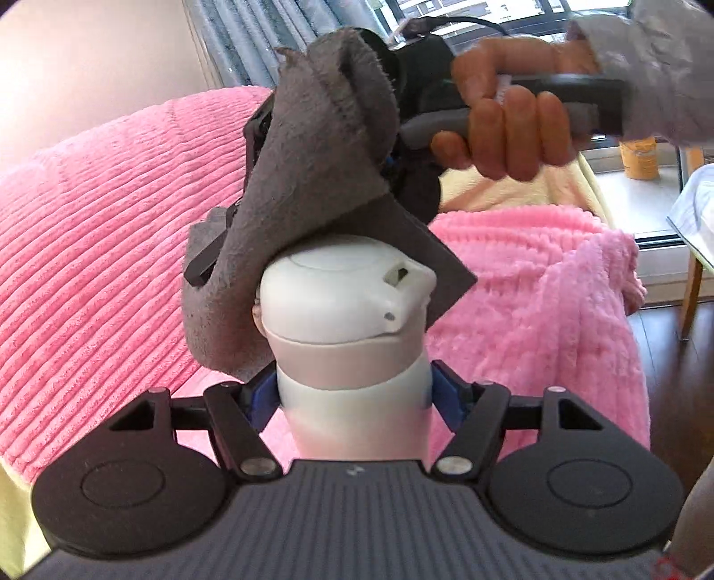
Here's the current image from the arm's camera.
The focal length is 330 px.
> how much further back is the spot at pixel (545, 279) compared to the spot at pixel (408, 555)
11.7 inches
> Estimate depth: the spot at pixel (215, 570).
1.4 inches
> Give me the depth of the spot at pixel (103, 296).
14.1 inches
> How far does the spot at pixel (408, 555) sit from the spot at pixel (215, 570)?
1.2 inches
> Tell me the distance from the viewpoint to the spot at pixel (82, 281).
13.2 inches
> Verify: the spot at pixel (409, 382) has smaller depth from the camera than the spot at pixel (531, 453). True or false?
False
